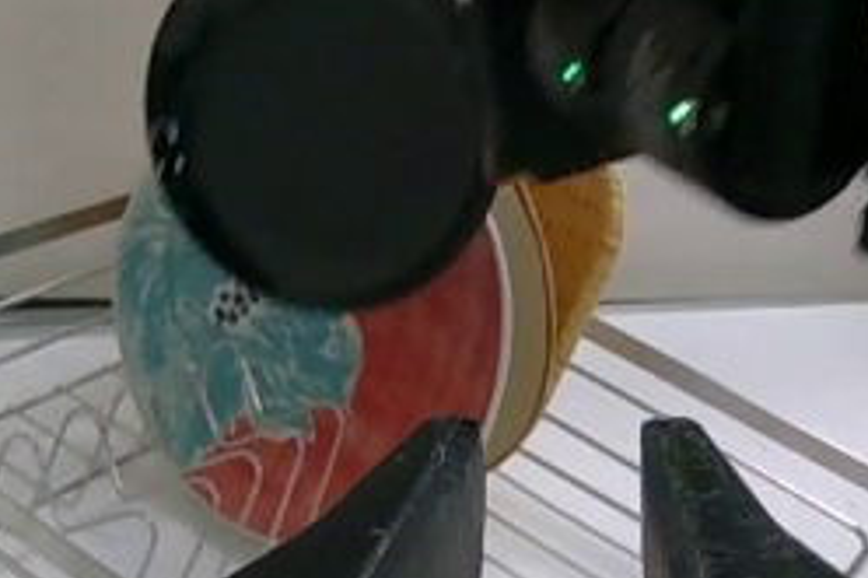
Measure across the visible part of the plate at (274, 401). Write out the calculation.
Real size ≈ 20.5 cm
Edge pixels: (123, 361), (546, 365)
Size in the image = √((546 - 123)² + (365 - 361)²) = 423 px
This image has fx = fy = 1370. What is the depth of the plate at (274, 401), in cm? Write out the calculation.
Distance = focal length · real size / size in the image = 1370 · 20.5 / 423 = 66.4 cm
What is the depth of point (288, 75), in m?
0.418
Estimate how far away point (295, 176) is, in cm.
42.8
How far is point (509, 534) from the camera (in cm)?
70.7
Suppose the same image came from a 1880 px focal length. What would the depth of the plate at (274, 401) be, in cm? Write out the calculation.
Distance = focal length · real size / size in the image = 1880 · 20.5 / 423 = 91.1 cm
